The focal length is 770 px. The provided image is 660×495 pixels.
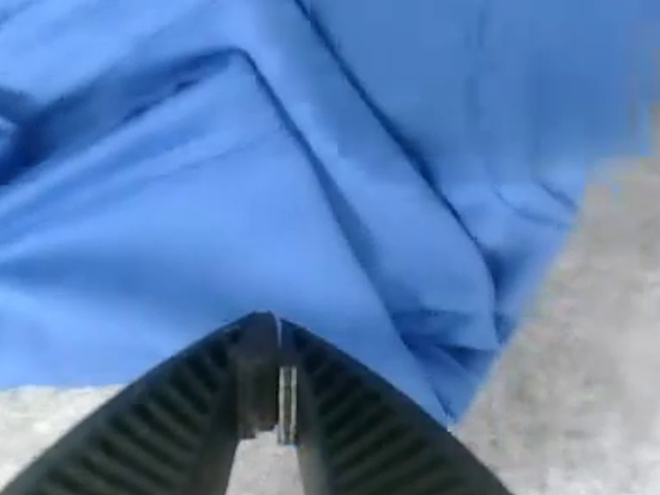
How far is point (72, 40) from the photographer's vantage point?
145 mm

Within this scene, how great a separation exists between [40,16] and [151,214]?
0.140ft

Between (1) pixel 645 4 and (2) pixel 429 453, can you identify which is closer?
(2) pixel 429 453

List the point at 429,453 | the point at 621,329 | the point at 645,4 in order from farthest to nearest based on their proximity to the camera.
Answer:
the point at 621,329 → the point at 645,4 → the point at 429,453

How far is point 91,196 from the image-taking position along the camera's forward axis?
0.152m

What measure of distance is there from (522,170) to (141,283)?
0.261ft

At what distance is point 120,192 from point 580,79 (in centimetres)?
9.2

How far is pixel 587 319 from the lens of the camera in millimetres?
182

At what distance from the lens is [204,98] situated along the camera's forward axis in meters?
0.142

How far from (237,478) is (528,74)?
136mm

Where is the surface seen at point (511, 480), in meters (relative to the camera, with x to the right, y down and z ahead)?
(0.049, 0.063, 0.214)

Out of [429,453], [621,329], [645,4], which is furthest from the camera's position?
[621,329]

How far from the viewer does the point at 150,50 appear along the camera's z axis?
0.144 m

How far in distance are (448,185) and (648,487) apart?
114mm

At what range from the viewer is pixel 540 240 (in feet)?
0.519

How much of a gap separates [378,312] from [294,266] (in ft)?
0.065

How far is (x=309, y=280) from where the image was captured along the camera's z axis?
0.157 metres

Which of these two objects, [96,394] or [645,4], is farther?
[96,394]

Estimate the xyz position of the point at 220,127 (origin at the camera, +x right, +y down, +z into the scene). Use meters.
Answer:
(-0.021, -0.023, 0.146)

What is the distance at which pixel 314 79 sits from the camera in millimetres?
142

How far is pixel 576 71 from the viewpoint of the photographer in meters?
0.147

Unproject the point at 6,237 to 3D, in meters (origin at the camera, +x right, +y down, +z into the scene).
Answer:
(-0.065, -0.002, 0.156)
